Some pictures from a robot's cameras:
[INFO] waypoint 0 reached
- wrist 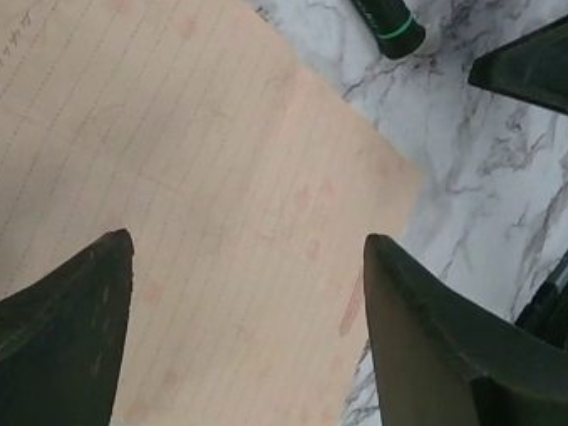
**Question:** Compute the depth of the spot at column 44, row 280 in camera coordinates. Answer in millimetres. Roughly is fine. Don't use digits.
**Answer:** one hundred thirteen millimetres

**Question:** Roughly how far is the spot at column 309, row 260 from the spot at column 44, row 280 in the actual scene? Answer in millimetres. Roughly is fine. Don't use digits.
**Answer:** one hundred sixty-two millimetres

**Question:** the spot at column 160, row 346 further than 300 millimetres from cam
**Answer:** no

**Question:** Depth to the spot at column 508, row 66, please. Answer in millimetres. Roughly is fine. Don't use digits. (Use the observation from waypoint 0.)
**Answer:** two hundred forty-eight millimetres

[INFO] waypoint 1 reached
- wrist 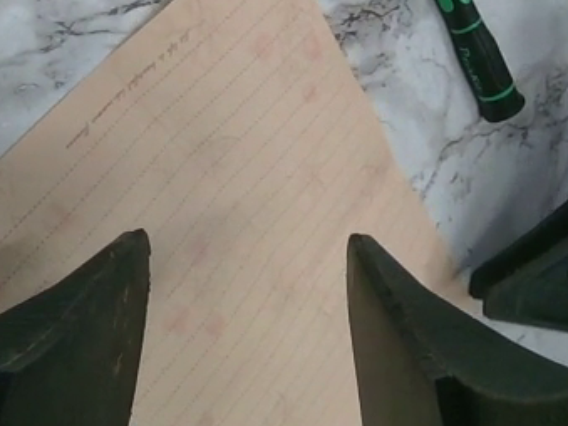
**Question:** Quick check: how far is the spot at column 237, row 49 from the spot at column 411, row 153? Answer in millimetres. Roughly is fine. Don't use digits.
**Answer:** ninety-eight millimetres

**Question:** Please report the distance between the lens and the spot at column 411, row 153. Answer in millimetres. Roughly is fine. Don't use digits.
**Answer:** two hundred seventy-one millimetres

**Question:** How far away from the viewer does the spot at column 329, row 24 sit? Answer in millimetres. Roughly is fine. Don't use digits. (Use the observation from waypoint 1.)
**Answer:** two hundred thirty-one millimetres

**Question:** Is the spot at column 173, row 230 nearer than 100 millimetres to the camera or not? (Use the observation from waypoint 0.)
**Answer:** no

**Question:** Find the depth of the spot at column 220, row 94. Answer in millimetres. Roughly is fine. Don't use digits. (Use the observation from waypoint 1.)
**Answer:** two hundred four millimetres

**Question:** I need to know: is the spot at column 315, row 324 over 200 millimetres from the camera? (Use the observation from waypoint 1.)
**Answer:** yes

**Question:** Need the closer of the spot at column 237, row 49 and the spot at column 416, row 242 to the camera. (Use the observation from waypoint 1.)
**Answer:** the spot at column 237, row 49

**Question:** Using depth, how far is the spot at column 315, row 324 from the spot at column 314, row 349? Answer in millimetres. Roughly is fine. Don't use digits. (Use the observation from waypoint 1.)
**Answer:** nine millimetres

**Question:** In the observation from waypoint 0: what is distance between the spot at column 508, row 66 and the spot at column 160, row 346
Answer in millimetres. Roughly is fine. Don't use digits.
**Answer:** one hundred sixty-three millimetres

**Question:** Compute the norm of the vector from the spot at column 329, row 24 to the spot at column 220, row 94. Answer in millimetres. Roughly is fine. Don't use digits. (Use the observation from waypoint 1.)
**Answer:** fifty-four millimetres

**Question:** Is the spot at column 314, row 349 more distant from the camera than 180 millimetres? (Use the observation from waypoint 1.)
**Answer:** yes

